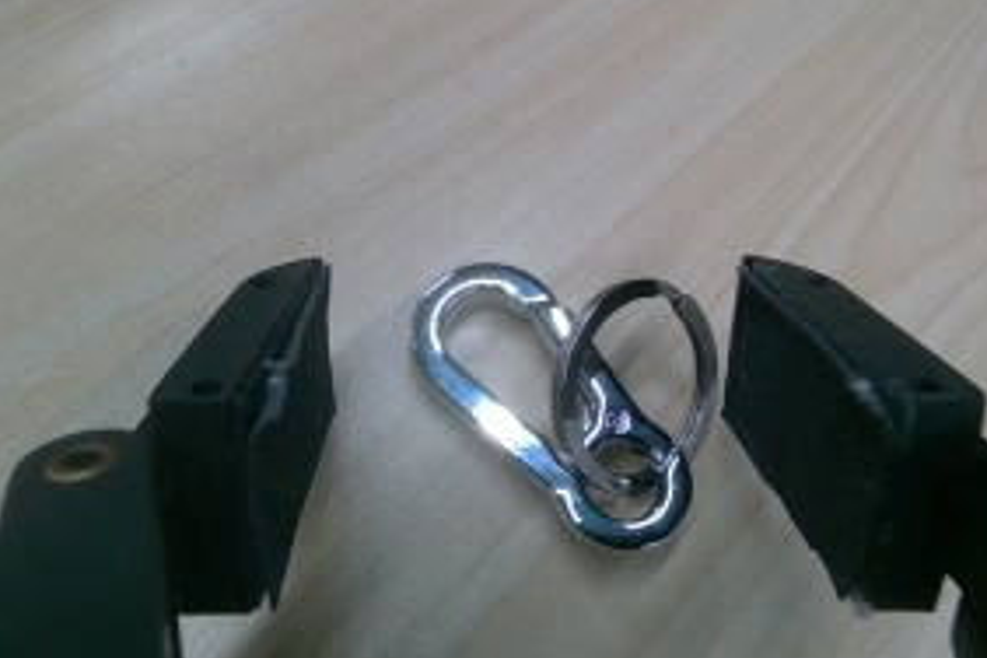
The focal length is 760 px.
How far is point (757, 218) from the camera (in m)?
0.136
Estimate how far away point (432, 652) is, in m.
0.099
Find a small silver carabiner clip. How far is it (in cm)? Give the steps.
Location: (600, 421)
Edges: (483, 262), (688, 468)
Size in the image = √((688 − 483)² + (468 − 262)²) = 291 px
Physical size ≈ 4.3 cm
Distance from the camera = focal length × physical size / size in the image = 760 × 4.3 / 291 = 11.2 cm
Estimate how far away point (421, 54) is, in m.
0.147
